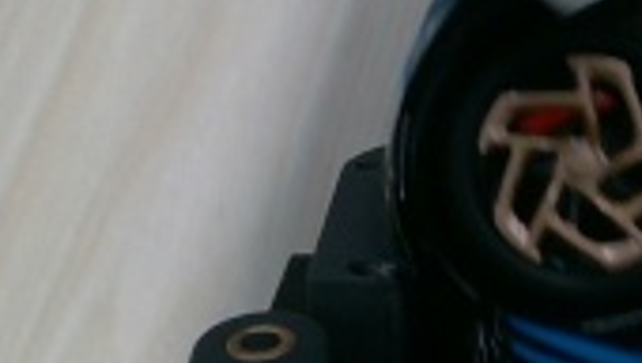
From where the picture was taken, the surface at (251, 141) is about 18 centimeters away.
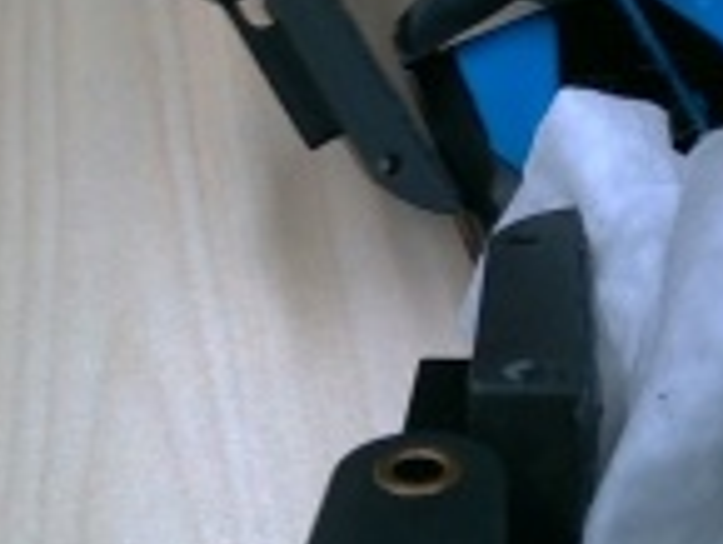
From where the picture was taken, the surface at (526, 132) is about 15 centimeters away.
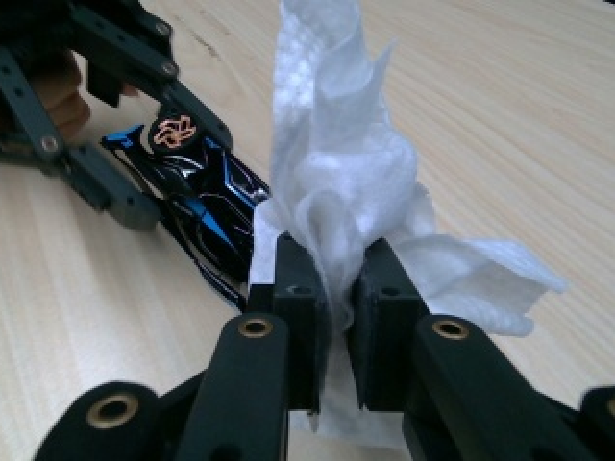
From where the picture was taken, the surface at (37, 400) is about 16 centimeters away.
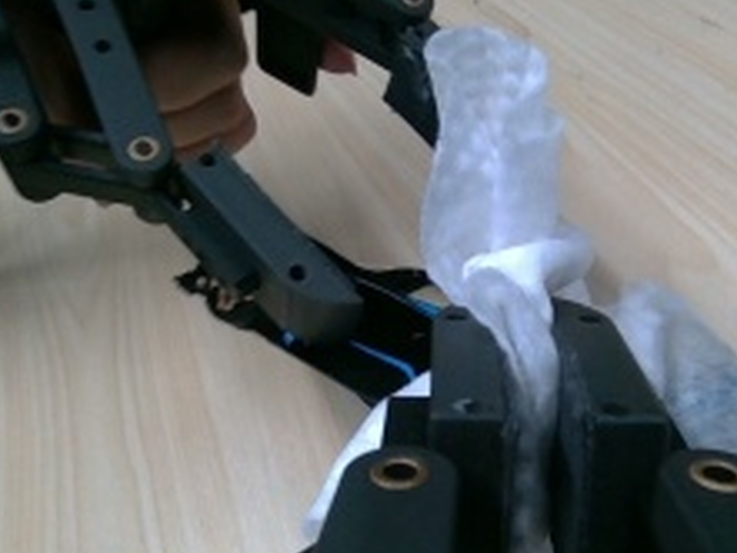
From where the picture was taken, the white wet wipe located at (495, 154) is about 11 centimeters away.
